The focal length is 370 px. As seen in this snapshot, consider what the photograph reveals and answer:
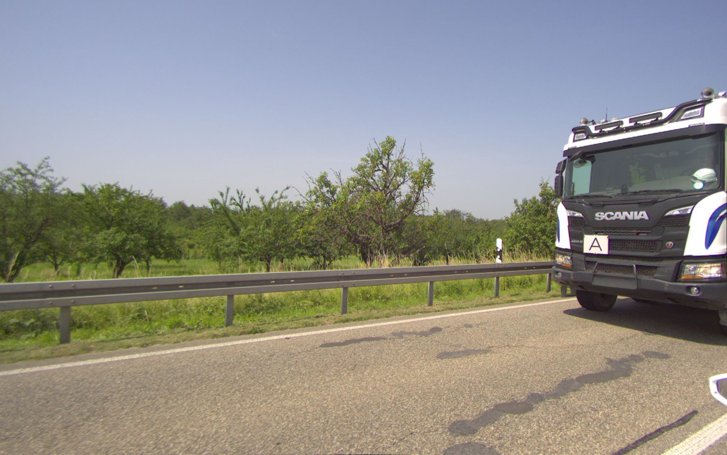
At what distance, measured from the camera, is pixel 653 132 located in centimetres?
643

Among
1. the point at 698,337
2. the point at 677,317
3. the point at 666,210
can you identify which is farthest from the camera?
the point at 677,317

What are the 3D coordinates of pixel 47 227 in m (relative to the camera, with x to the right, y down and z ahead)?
(-13.38, -0.12, 15.65)

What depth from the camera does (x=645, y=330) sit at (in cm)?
565

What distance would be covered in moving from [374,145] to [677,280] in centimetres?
915

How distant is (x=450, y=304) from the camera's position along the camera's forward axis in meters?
7.24

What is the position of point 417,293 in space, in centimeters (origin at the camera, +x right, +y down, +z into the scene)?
(127, 151, 927)

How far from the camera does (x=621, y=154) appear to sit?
7305 mm

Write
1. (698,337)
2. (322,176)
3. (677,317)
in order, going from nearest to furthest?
(698,337) < (677,317) < (322,176)

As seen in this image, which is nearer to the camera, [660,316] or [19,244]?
[660,316]

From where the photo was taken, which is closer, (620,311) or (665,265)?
(665,265)

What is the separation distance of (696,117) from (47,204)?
868 inches

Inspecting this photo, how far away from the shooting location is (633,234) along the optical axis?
21.8 feet

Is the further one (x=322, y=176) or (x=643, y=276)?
(x=322, y=176)

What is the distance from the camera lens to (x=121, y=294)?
4.97 metres

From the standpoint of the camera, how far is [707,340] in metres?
5.23

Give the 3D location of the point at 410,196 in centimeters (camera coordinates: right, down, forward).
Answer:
(152, -109, 1275)

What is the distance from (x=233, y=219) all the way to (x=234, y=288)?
1766cm

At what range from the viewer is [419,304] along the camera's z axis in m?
7.21

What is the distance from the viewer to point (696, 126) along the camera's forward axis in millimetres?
5910

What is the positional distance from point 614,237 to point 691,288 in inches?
52.5

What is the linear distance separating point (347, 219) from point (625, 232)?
8071mm

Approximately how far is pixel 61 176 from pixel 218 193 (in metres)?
7.38
